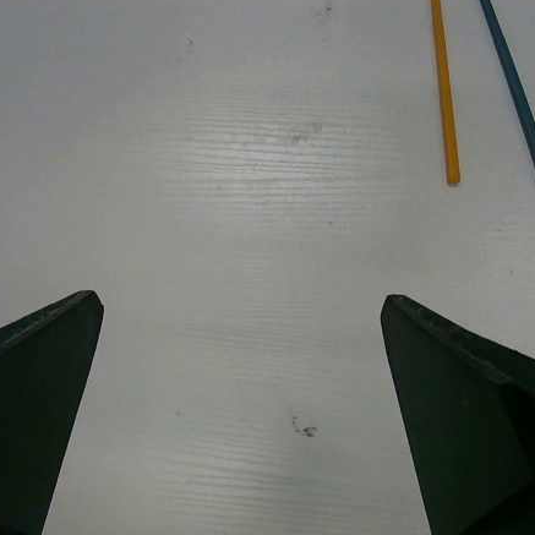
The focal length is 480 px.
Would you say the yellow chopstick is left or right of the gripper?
right
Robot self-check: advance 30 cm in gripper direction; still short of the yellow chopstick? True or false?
false
